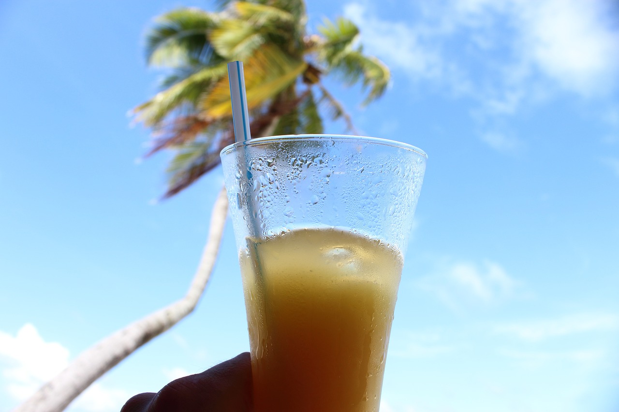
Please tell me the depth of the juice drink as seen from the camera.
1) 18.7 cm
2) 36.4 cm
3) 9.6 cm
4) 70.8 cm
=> 2
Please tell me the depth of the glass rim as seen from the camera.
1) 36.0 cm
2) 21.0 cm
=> 1
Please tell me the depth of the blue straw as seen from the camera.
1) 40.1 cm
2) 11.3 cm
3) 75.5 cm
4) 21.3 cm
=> 1
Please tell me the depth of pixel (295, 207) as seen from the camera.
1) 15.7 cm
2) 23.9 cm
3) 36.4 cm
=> 3
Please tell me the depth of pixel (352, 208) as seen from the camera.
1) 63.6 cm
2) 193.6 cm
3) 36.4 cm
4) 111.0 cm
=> 3
